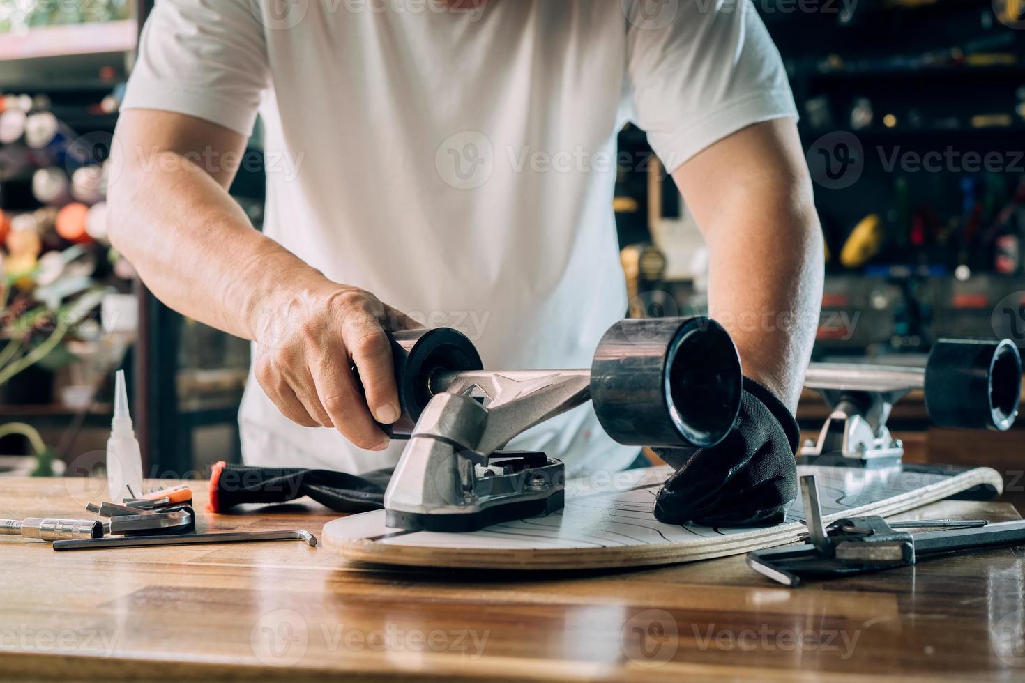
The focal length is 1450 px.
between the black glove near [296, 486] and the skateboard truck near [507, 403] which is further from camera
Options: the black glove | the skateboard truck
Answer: the black glove
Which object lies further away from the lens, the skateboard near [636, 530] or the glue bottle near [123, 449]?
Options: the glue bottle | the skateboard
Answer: the glue bottle
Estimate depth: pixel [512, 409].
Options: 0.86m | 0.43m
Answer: 0.86m
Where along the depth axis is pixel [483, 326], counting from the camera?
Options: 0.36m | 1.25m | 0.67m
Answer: 1.25m
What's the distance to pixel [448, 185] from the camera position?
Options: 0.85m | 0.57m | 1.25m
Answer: 1.25m
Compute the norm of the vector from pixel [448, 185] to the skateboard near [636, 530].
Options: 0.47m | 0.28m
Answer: 0.47m
